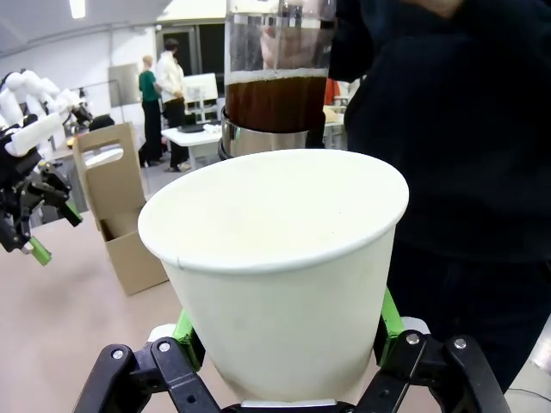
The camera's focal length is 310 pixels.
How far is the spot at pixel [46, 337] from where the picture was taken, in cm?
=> 31.6cm.
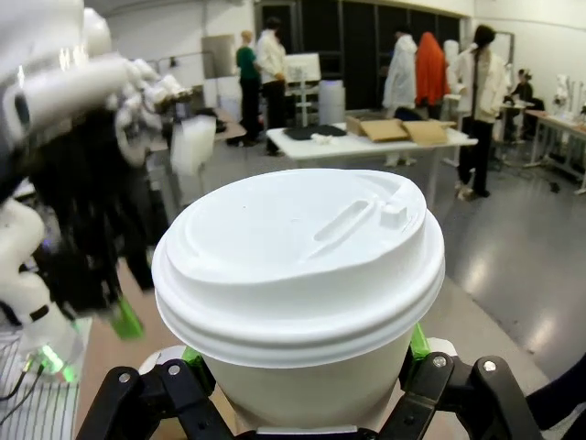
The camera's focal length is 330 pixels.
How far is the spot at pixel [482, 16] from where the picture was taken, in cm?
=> 543.0cm.
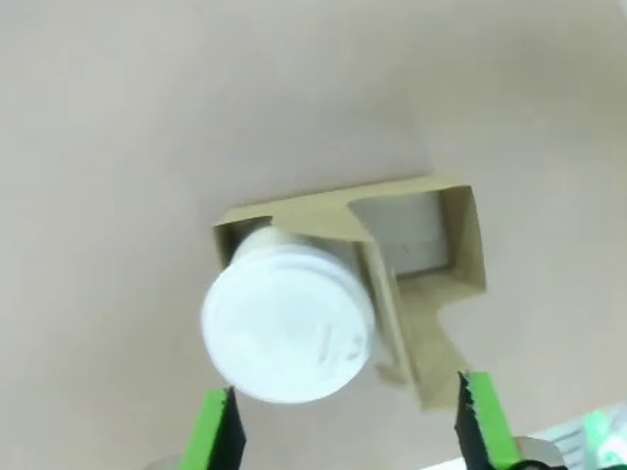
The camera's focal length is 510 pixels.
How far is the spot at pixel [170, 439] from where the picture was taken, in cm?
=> 45.4cm.
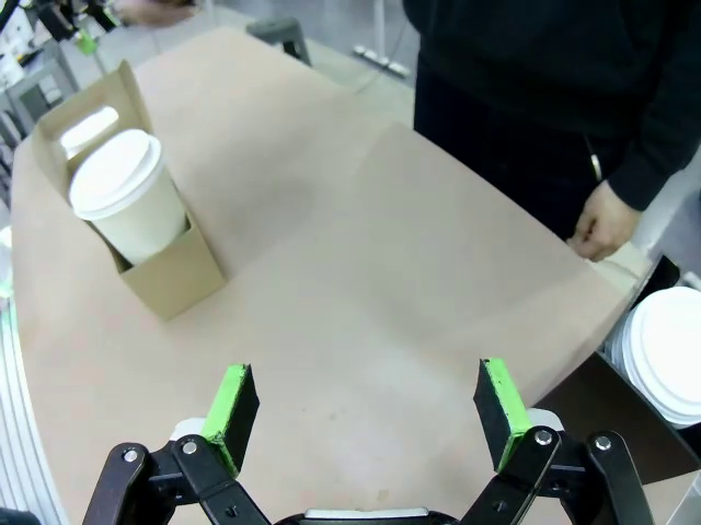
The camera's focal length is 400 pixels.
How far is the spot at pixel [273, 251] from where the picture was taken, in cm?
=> 42.8cm.
